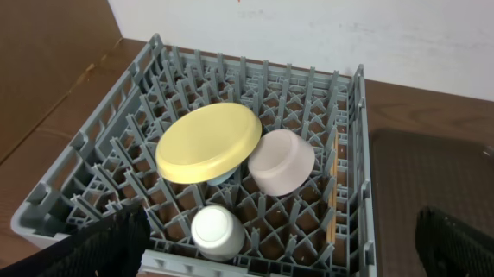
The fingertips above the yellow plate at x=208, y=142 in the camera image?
no
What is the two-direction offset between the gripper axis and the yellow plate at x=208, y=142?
left 0.109 m / down 0.149 m
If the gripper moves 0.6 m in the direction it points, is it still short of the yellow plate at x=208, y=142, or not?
no
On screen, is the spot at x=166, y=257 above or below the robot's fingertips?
below
